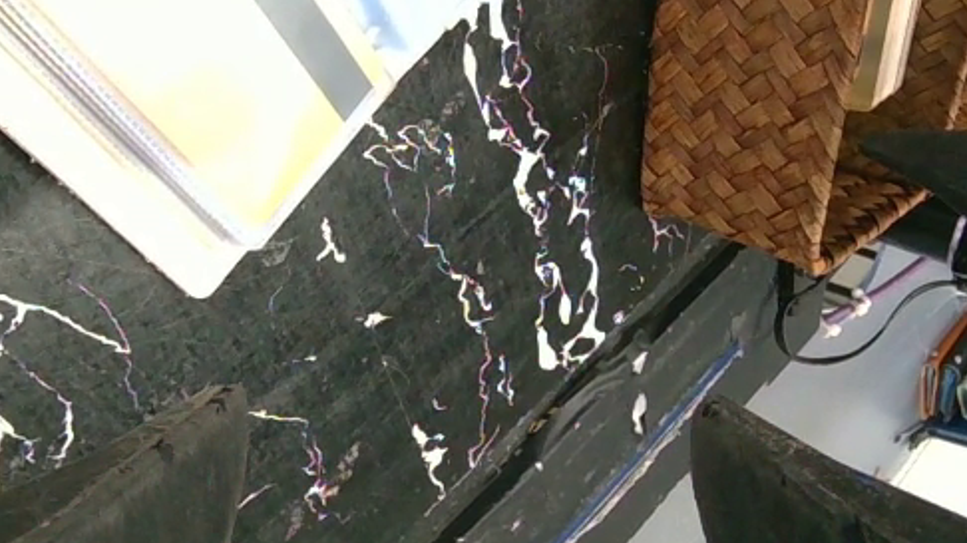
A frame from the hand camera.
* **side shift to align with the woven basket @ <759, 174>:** 10.0 cm to the right
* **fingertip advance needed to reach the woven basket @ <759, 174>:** 14.5 cm
